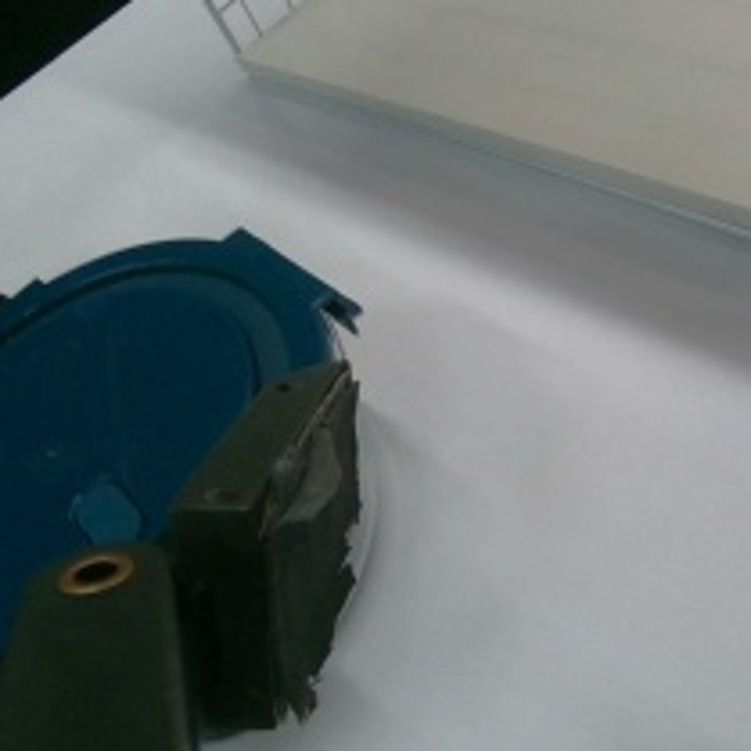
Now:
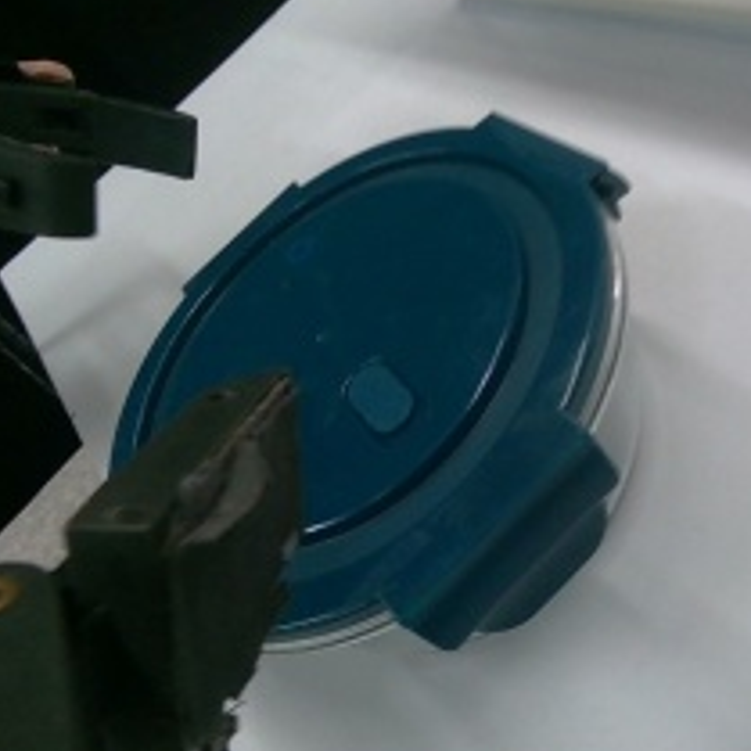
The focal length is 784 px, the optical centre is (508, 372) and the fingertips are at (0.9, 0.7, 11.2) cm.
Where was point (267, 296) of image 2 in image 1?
[0, 407]
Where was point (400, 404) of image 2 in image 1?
[128, 525]
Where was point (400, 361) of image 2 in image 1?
[130, 481]
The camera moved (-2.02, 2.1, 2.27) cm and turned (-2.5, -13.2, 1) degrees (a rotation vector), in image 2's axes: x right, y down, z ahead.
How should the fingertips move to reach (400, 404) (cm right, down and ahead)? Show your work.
Same point in image 1: (128, 525)
Lens distortion: small
Without the rotation = (128, 525) rotated by (2.5, 13.2, -1) degrees = (336, 484)
Parallax in y = 484 − 404 = 80 px
Pixels from centre = 484 − 372 = 112 px
Depth = (focal length × move down − pixels from centre × move ahead) / parallax = (784 × 2.1 − 112 × 2.27) / 80 = (1646.4 − 254.24) / 80 = 1392.16 / 80 = 17.4 cm
Right of the camera = (x − centre x) × depth / focal length = (400 − 508) × 17.4 / 784 = -2.4 cm
Down from the camera = (y − centre y) × depth / focal length = (404 − 372) × 17.4 / 784 = 0.7 cm
Offset = (right, down, depth) − fingertips = (-2.4, 0.7, 17.4) − (0.9, 0.7, 11.2) = (-3.3, 0.0, 6.2) cm
Is that point where the fingertips would close? no
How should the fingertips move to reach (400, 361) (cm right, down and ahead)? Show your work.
Same point in image 1: (130, 481)
Lens distortion: small
Without the rotation = (130, 481) rotated by (2.5, 13.2, -1) degrees = (336, 444)
Parallax in y = 444 − 361 = 83 px
Pixels from centre = 444 − 372 = 72 px
Depth = (focal length × move down − pixels from centre × move ahead) / parallax = (784 × 2.1 − 72 × 2.27) / 83 = (1646.4 − 163.44) / 83 = 1482.96 / 83 = 17.9 cm
Right of the camera = (x − centre x) × depth / focal length = (400 − 508) × 17.9 / 784 = -2.5 cm
Down from the camera = (y − centre y) × depth / focal length = (361 − 372) × 17.9 / 784 = -0.3 cm
Offset = (right, down, depth) − fingertips = (-2.5, -0.3, 17.9) − (0.9, 0.7, 11.2) = (-3.4, -1.0, 6.7) cm
Is that point where the fingertips would close? no
